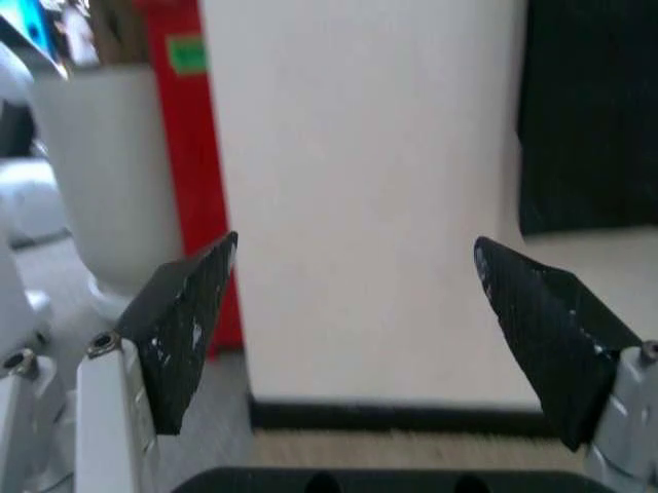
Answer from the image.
ok so the surface at (182, 384) and the surface at (96, 279), which one is further away from the camera in this shot surface at (96, 279)
ok so the surface at (208, 118) and the surface at (625, 158), which one is further away from the camera in this shot surface at (208, 118)
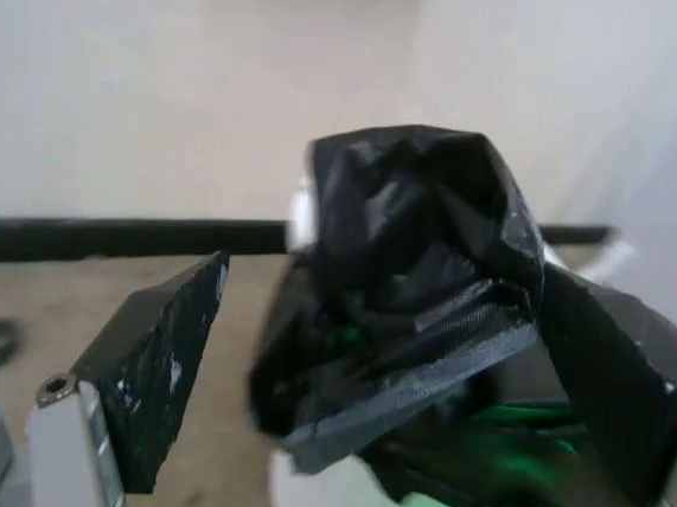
ok so the surface at (55, 55) and the surface at (70, 398), which one is further away from the camera in this shot surface at (55, 55)
ok so the surface at (676, 164) and the surface at (99, 269), which one is further away from the camera in this shot surface at (676, 164)
